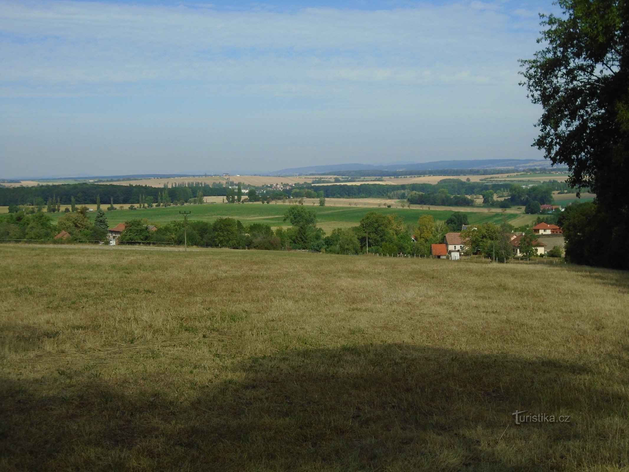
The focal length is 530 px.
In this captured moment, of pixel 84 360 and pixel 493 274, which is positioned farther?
pixel 493 274

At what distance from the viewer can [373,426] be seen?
6.52m

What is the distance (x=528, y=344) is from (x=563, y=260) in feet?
187

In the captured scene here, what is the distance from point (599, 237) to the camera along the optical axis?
1625 inches

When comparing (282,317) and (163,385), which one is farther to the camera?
(282,317)

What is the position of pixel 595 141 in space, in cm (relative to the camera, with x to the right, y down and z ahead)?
(1287, -434, 2439)

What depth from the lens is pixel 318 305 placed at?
16.1 meters

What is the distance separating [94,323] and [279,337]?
4.71 meters

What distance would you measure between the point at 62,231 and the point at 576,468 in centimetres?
7859

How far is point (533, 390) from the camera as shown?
7957 millimetres

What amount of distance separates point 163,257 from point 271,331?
22469 millimetres

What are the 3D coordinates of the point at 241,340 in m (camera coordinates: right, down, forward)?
(-1.57, 2.24, 11.40)

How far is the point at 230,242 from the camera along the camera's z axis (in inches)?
2781

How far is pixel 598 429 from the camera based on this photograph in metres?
6.38

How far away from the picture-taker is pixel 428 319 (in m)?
14.0

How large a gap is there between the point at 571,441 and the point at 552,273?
74.7 feet

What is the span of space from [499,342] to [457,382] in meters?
3.52

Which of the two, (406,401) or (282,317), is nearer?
(406,401)

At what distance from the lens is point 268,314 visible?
14.5 m

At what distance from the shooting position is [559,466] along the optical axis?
5457 millimetres

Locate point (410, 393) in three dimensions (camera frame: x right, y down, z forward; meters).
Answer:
(1.40, 2.31, 7.81)

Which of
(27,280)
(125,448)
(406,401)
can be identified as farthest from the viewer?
(27,280)

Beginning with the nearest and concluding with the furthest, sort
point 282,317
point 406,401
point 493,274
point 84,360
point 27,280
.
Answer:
point 406,401 → point 84,360 → point 282,317 → point 27,280 → point 493,274
